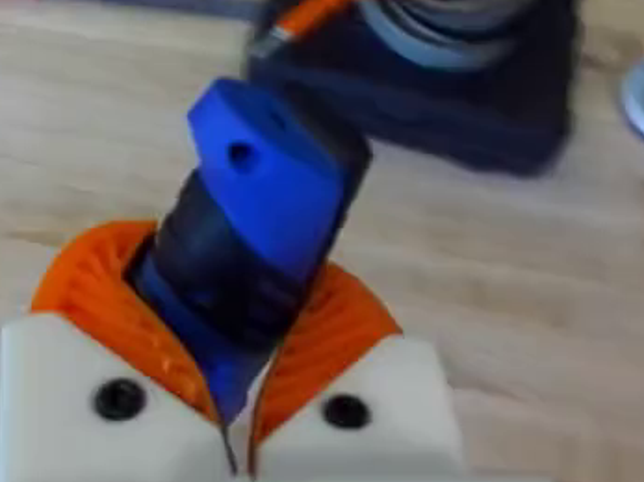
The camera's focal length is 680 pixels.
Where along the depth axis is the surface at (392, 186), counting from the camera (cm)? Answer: Approx. 53.3 cm
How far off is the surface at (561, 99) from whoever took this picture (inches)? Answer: Approx. 19.9 in
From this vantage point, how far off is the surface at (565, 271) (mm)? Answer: Approx. 529 mm
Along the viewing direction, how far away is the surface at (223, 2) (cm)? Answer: Approx. 56.5 cm
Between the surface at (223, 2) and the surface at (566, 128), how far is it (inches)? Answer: Approx. 11.4 in
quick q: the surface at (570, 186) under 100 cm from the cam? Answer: Yes
